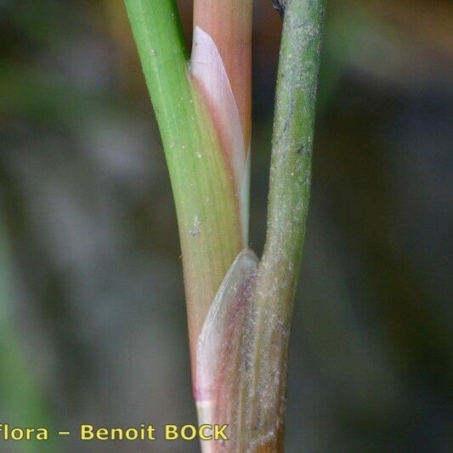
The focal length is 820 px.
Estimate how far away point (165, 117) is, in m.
0.044
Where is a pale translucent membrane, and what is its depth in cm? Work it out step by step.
Pixel: (223, 113)
Opposite edges: (197, 26), (246, 242)
Apparent size = sqrt((246 - 197)^2 + (242 - 26)^2) = 221 px
Real size: about 1.2 cm
Depth = focal length * real size / apparent size = 820 * 1.2 / 221 = 4.5 cm
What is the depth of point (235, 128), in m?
0.045
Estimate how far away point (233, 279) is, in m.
0.045
